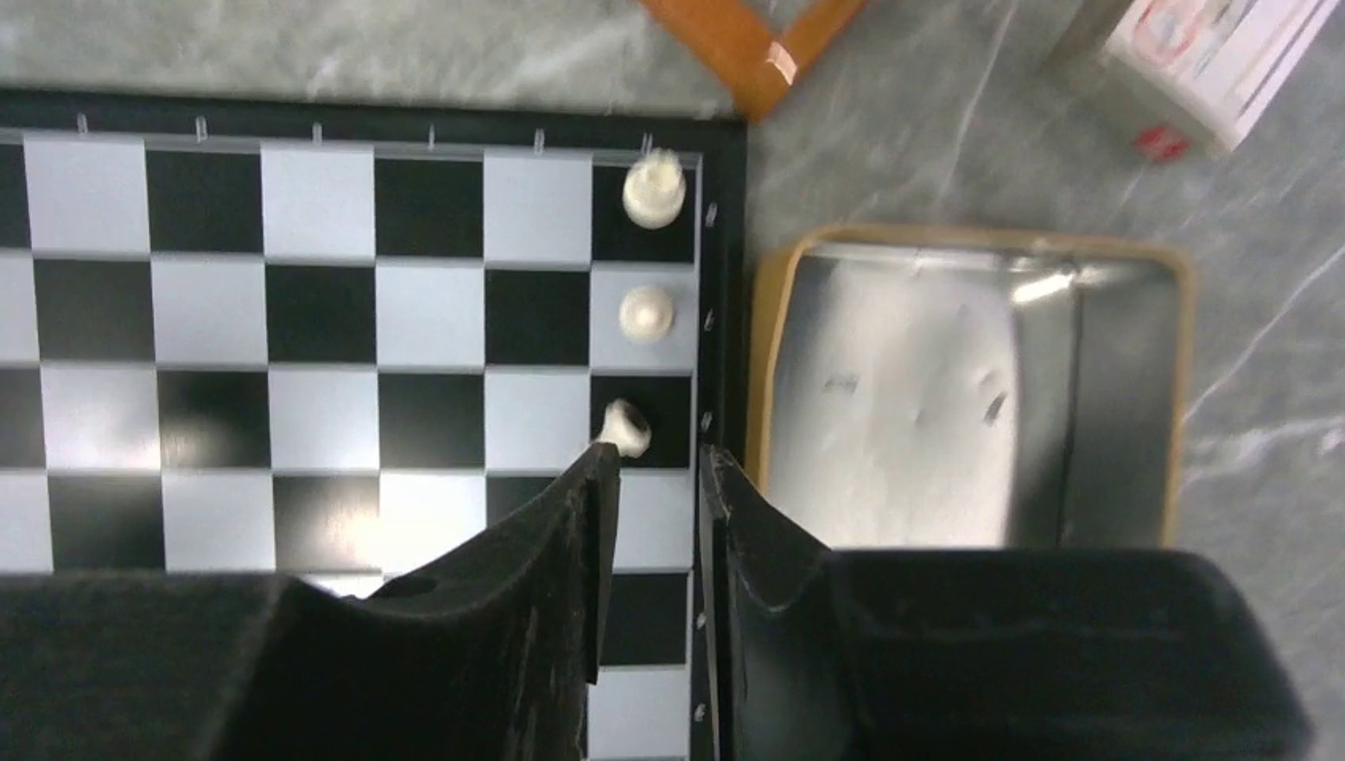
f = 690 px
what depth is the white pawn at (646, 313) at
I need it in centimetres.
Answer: 20 centimetres
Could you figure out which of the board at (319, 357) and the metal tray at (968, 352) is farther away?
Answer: The metal tray
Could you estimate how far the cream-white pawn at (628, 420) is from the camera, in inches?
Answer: 8 inches
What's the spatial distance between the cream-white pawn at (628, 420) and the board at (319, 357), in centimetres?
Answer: 9 centimetres
